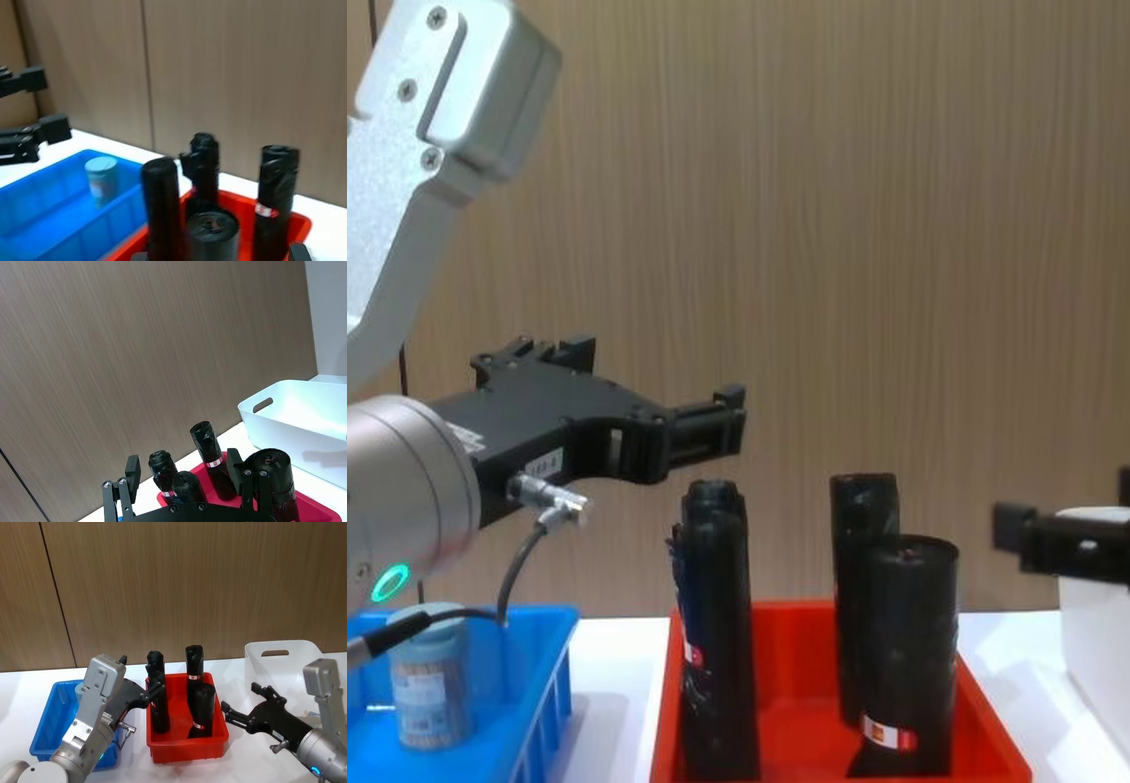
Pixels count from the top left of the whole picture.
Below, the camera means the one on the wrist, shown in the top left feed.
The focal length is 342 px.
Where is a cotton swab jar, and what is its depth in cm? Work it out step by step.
Location: (99, 179)
Opposite edges: (89, 184), (118, 177)
Size in the image = √((118 − 89)² + (184 − 177)²) = 30 px
Physical size ≈ 4.4 cm
Distance from the camera = focal length × physical size ÷ size in the image = 342 × 4.4 ÷ 30 = 50.2 cm
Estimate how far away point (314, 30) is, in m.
0.498
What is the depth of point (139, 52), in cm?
68.4
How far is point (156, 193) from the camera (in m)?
0.356
